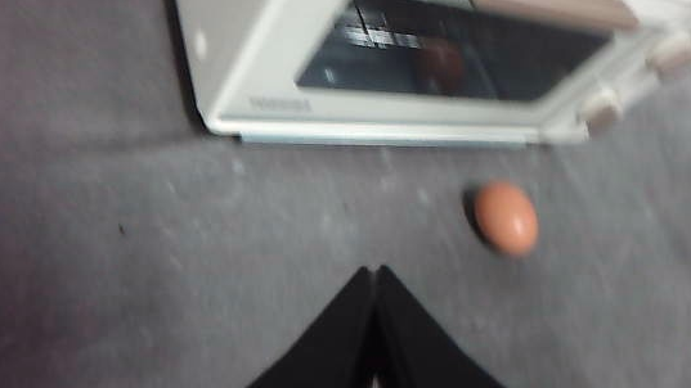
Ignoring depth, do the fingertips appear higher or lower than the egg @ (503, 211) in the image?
The fingertips are lower in the image.
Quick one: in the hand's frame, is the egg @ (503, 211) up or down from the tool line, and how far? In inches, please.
In the tool frame, the vertical correction needed to align with the egg @ (503, 211) is 5.4 inches down.
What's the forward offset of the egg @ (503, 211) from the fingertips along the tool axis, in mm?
Roughly 297 millimetres.
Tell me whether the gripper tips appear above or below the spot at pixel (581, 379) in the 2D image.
The gripper tips appear above the spot at pixel (581, 379) in the 2D image.
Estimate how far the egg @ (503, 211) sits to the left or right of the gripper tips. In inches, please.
For the egg @ (503, 211): 3.8 inches to the right.
